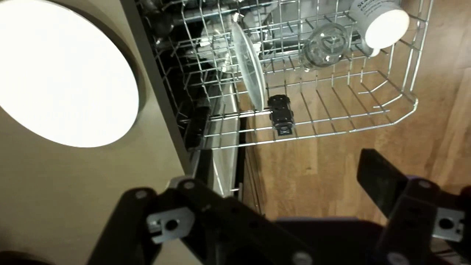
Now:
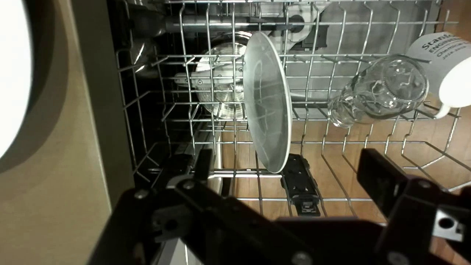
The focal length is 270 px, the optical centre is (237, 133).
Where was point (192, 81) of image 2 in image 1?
[199, 55]
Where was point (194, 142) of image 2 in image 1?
[208, 98]
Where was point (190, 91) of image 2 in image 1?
[199, 62]
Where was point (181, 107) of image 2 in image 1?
[196, 74]
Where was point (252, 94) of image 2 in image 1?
[241, 60]
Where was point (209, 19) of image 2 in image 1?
[203, 11]
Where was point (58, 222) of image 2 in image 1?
[151, 152]
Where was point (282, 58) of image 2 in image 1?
[259, 29]
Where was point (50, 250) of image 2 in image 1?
[150, 165]
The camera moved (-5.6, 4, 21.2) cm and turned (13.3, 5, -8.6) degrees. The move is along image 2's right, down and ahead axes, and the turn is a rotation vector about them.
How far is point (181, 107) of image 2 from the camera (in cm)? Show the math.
Match in image 1: (196, 74)
Lens distortion: small
With the camera's turn undone = (196, 74) rotated by (-13.3, -5, 8.6) degrees = (177, 130)
Parallax in y = 130 - 107 = 23 px
Pixels from centre = 130 - 133 = -3 px
Depth = (focal length × move down - pixels from centre × move ahead) / parallax = (270 × 4 - (-3) × 21.2) / 23 = (1080 - (-63.6)) / 23 = 1143.6 / 23 = 49.7 cm
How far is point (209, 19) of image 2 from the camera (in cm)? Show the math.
Match in image 1: (203, 11)
Lens distortion: small
With the camera's turn undone = (203, 11) rotated by (-13.3, -5, 8.6) degrees = (195, 74)
Parallax in y = 74 - 19 = 55 px
Pixels from centre = 74 - 133 = -59 px
Depth = (focal length × move down - pixels from centre × move ahead) / parallax = (270 × 4 - (-59) × 21.2) / 55 = (1080 - (-1250.8)) / 55 = 2330.8 / 55 = 42.4 cm
